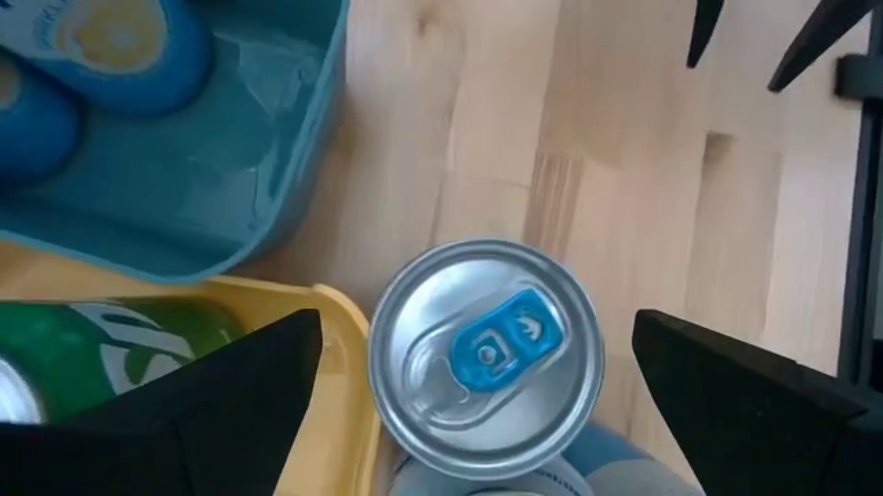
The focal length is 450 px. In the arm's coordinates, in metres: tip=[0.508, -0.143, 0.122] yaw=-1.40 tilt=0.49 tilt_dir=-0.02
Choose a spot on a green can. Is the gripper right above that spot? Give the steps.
Green can: at (84, 349)
Spot straight below the gripper: (486, 330)
Offset right in the image ≈ -0.103 m
Offset up in the image ≈ -0.005 m
Image right, in the arm's axes = (cos(yaw), sin(yaw)) = (cos(-1.40), sin(-1.40)) = (0.170, -0.985)
Image up, in the arm's axes = (-sin(yaw), cos(yaw)) = (0.985, 0.170)
Move = offset right × image right + offset up × image up = -0.103 × (0.170, -0.985) + (-0.005) × (0.985, 0.170) = (-0.022, 0.101) m
New position = tip + move = (0.508, -0.143) + (-0.022, 0.101) = (0.486, -0.042) m
Distance to move = √((-0.022)² + 0.101²) = 0.103 m
Lined up (within 0.02 m)? 0.103 ≥ 0.02, so no
